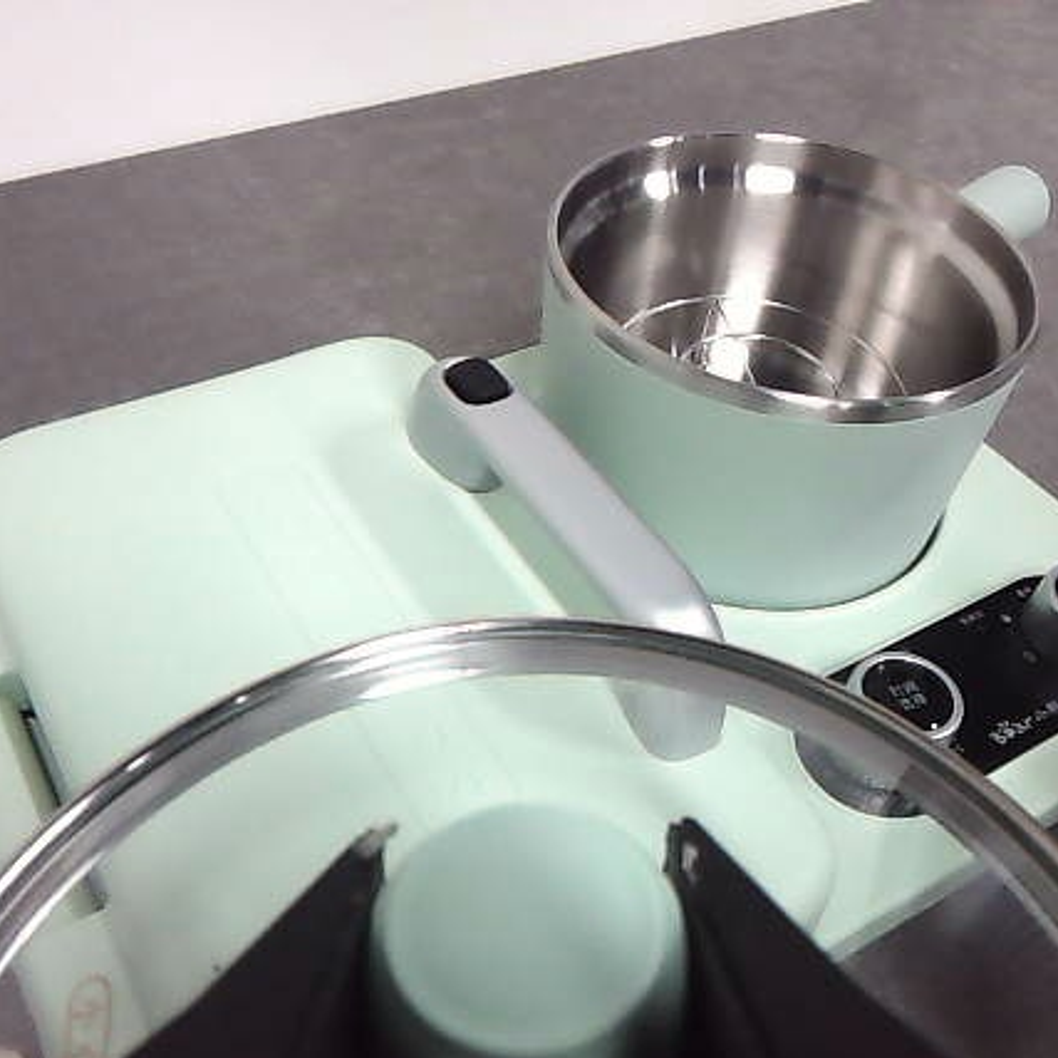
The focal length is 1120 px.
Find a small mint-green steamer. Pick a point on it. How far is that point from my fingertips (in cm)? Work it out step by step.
Where the fingertips would meet: at (535, 866), depth ≈ 12.3 cm
Small mint-green steamer: at (791, 323), depth ≈ 43.0 cm
Forward = object depth - fingertip depth = 43.0 - 12.3 = 30.7 cm
Right of the fingertips ≈ 10.0 cm
Down from the fingertips ≈ -13.4 cm
Total distance = √(forward² + right² + down²) = √(30.7² + 10.0² + (-13.4)²) = 35.0 cm
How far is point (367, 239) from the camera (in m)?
0.604
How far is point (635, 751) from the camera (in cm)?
29.7
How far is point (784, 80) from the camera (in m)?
0.765
